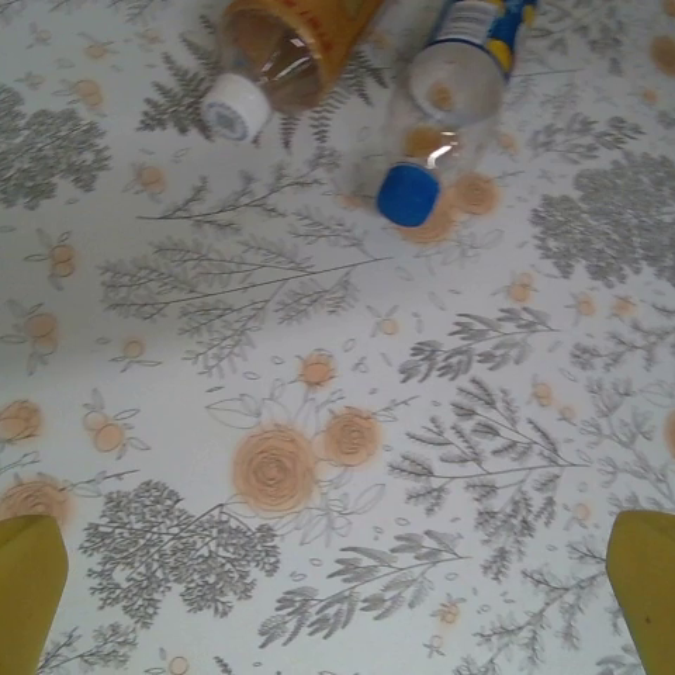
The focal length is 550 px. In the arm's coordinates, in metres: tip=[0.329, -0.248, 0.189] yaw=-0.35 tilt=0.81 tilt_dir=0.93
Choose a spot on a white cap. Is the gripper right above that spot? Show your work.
White cap: pixel (234, 106)
Going straight down, the gripper lands at: (226, 527)
Gap right in the picture ~ -0.010 m
Gap up in the picture ~ 0.190 m
Picture right, in the arm's axes = (cos(yaw), sin(yaw)) = (cos(-0.35), sin(-0.35)) = (0.939, -0.343)
Picture up, in the arm's axes = (-sin(yaw), cos(yaw)) = (0.343, 0.939)
Move = gap right * picture right + gap up * picture up = -0.010 * (0.939, -0.343) + 0.190 * (0.343, 0.939) = (0.056, 0.182) m
New position = tip + move = (0.329, -0.248) + (0.056, 0.182) = (0.385, -0.066) m
Distance to move = sqrt(0.056**2 + 0.182**2) = 0.190 m
Lined up (within 0.02 m)? 0.190 >= 0.02, so no
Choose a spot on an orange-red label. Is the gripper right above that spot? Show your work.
Orange-red label: pixel (331, 27)
Going straight down, the gripper lands at: (226, 527)
Gap right in the picture ~ 0.034 m
Gap up in the picture ~ 0.235 m
Picture right, in the arm's axes = (cos(yaw), sin(yaw)) = (cos(-0.35), sin(-0.35)) = (0.939, -0.343)
Picture up, in the arm's axes = (-sin(yaw), cos(yaw)) = (0.343, 0.939)
Move = gap right * picture right + gap up * picture up = 0.034 * (0.939, -0.343) + 0.235 * (0.343, 0.939) = (0.113, 0.209) m
New position = tip + move = (0.329, -0.248) + (0.113, 0.209) = (0.442, -0.039) m
Distance to move = sqrt(0.113**2 + 0.209**2) = 0.238 m
Lined up (within 0.02 m)? 0.238 >= 0.02, so no
